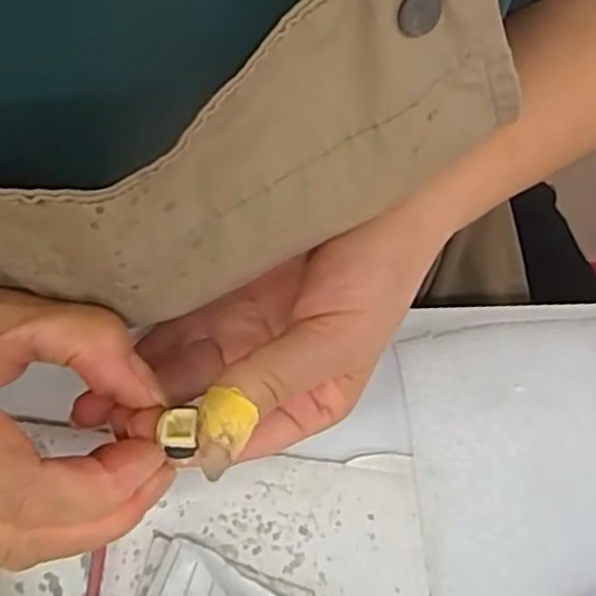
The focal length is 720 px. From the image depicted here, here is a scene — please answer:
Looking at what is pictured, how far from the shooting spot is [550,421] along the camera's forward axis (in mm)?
294

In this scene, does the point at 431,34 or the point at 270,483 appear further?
the point at 270,483

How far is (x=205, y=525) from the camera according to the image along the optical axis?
28.7 cm

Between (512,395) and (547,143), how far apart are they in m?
0.10

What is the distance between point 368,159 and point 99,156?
3.07 inches

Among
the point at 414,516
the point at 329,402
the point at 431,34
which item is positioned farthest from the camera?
the point at 414,516

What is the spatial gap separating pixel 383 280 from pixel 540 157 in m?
0.10

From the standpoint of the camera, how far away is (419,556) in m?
0.28

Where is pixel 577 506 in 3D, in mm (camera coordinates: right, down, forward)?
(109, 80, 285)

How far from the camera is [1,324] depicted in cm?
21.2

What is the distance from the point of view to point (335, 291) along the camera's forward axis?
0.23 meters

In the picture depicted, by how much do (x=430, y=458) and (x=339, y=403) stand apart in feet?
0.20

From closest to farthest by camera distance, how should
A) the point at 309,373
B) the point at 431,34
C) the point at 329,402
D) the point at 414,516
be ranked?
the point at 431,34
the point at 309,373
the point at 329,402
the point at 414,516

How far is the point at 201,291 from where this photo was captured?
225 mm

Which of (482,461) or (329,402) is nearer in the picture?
(329,402)

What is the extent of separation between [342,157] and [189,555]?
15.9 centimetres

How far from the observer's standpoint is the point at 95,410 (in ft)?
0.76

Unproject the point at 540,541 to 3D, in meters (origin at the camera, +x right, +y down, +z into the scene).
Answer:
(0.093, 0.093, 0.283)

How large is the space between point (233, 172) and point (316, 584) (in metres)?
0.17

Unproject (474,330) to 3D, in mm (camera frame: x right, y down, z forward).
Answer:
(75, 14, 308)

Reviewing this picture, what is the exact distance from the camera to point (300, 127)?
202 millimetres

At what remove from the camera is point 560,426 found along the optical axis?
0.29 meters

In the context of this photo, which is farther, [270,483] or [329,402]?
[270,483]
